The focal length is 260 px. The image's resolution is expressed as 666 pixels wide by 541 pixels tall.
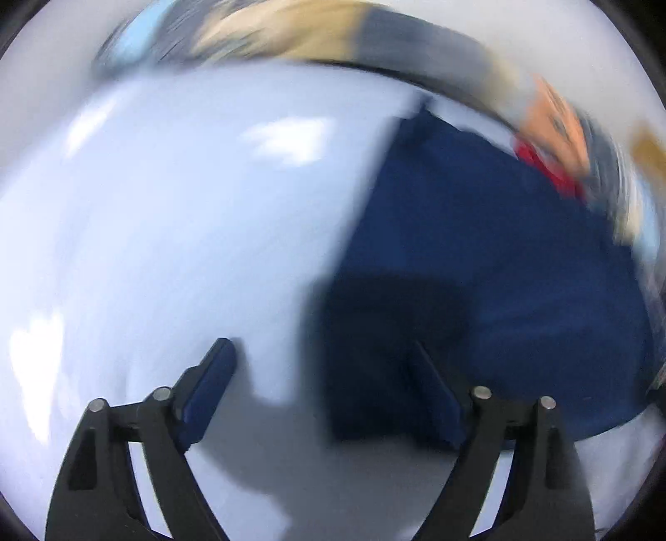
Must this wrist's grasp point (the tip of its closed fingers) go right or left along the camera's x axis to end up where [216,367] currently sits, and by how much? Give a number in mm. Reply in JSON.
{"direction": "left", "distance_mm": 38}

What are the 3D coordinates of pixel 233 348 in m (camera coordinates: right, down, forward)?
(-0.036, 0.031, 0.097)

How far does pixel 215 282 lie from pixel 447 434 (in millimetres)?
113

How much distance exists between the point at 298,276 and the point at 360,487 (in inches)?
3.99

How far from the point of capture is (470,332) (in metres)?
0.11

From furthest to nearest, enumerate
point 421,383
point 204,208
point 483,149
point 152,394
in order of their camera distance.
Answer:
point 483,149, point 204,208, point 421,383, point 152,394

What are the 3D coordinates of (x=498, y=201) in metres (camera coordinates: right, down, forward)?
(0.133, -0.054, 0.155)

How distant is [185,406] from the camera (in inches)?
2.43

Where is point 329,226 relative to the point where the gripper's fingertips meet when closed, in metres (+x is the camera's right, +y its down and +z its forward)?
(0.004, -0.060, 0.007)

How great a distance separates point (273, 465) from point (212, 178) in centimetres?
16.1

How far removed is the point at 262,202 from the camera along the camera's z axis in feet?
0.46

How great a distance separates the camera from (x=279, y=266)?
0.12 meters

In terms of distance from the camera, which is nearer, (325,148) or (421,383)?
(421,383)

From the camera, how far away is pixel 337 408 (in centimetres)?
9.4

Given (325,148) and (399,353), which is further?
(325,148)

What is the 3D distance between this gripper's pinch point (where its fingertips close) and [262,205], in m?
0.08

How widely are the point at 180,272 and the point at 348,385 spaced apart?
0.307ft

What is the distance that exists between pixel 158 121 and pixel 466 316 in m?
0.30

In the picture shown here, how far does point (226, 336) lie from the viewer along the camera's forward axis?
101 millimetres

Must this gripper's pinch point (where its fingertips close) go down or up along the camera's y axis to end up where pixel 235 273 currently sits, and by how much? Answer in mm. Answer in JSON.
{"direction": "up", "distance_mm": 35}

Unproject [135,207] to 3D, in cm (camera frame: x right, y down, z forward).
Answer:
(-11.9, -4.2, 12.8)

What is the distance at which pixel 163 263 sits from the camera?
0.11 meters

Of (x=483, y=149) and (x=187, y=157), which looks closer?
(x=187, y=157)

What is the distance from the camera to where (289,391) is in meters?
0.10

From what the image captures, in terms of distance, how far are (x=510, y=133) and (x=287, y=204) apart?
0.40m

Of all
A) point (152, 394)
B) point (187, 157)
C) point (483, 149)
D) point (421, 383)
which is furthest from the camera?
point (483, 149)

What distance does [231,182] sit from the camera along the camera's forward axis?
0.478 feet
